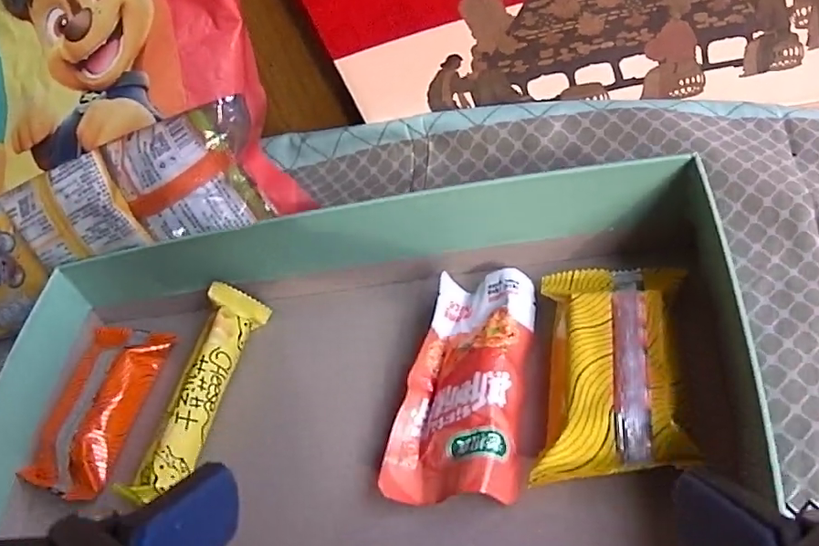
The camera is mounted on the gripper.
<question>If something were placed exactly halfway between the orange pack at (456, 429) and the yellow pack at (613, 351), would it appear to the right of the orange pack at (456, 429)?</question>
<answer>yes</answer>
<question>Suppose the camera faces due south. Is the orange pack at (456, 429) on the east or west side of the yellow pack at (613, 351)?</question>
<answer>east</answer>
